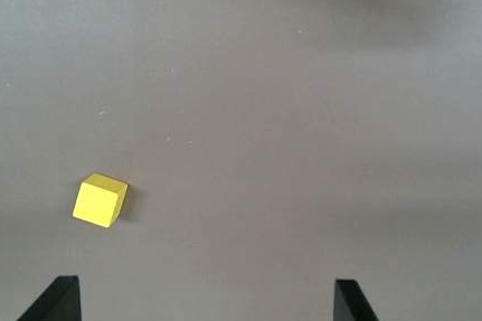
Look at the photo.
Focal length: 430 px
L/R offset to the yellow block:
left: 163 mm
